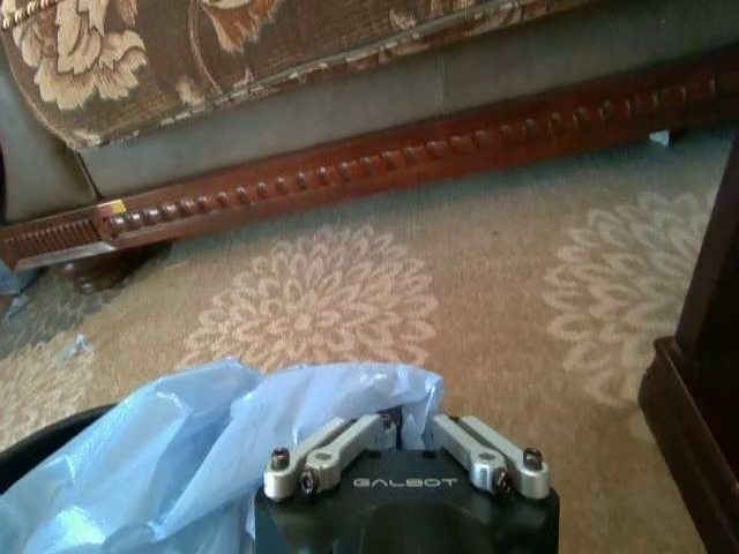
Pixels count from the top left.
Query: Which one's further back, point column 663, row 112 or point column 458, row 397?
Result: point column 663, row 112
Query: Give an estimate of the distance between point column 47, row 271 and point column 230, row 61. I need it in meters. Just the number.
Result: 0.800
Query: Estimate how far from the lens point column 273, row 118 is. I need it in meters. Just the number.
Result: 0.638
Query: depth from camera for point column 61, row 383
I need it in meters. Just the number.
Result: 0.668
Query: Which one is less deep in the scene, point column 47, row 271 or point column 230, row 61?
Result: point column 230, row 61
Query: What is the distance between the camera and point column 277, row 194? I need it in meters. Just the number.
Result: 0.693
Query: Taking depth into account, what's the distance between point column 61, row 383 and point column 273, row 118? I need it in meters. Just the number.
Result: 0.520
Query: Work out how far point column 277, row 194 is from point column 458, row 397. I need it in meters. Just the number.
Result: 0.425
